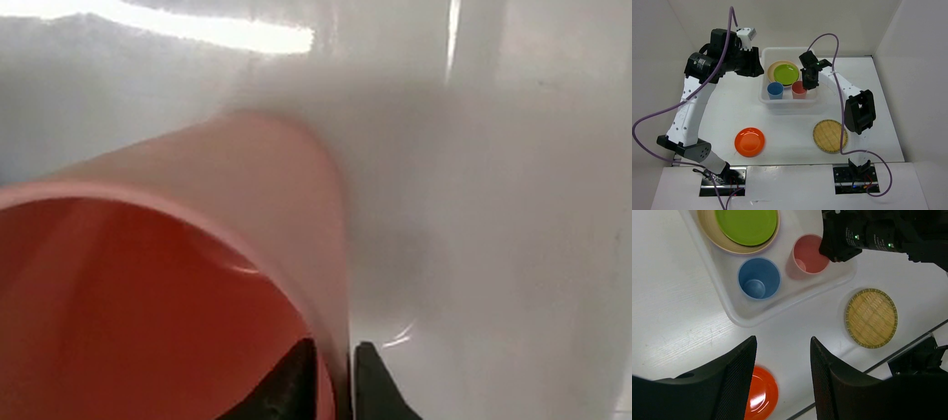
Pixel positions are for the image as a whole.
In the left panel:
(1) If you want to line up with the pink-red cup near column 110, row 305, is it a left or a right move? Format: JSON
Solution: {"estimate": "left"}
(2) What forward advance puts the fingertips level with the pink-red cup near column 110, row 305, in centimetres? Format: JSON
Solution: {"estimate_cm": 3.5}
